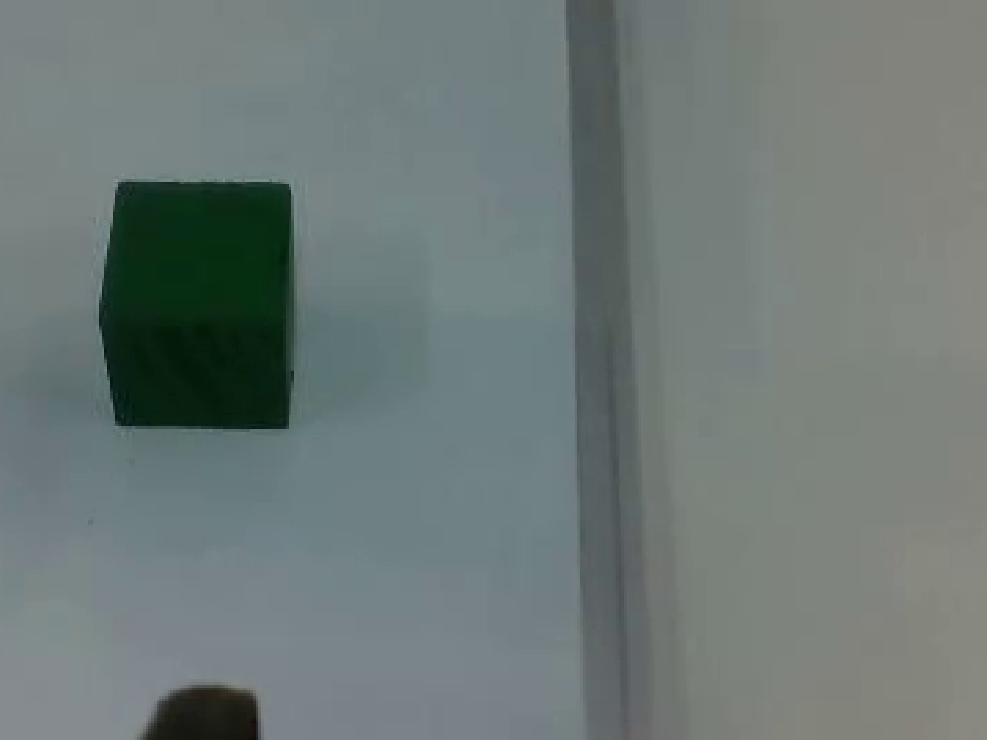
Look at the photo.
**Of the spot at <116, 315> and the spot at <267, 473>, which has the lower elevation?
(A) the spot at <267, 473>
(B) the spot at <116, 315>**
A

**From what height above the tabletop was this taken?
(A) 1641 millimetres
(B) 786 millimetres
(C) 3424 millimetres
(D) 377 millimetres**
D

